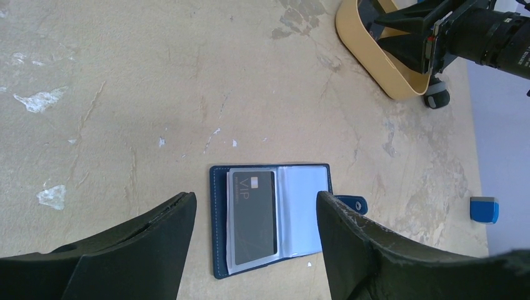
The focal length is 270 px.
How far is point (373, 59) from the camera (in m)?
0.381
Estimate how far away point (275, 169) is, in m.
0.287
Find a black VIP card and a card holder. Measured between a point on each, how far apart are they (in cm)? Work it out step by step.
Black VIP card: at (253, 215), depth ≈ 26.2 cm
Card holder: at (219, 237), depth ≈ 24.5 cm
Difference in the image plane ≈ 3.4 cm
Depth difference = 26.2 - 24.5 = 1.7 cm
Straight-line distance = √(difference in the image plane² + depth difference²) = √(3.4² + 1.7²) = 3.8 cm
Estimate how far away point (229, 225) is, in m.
0.246
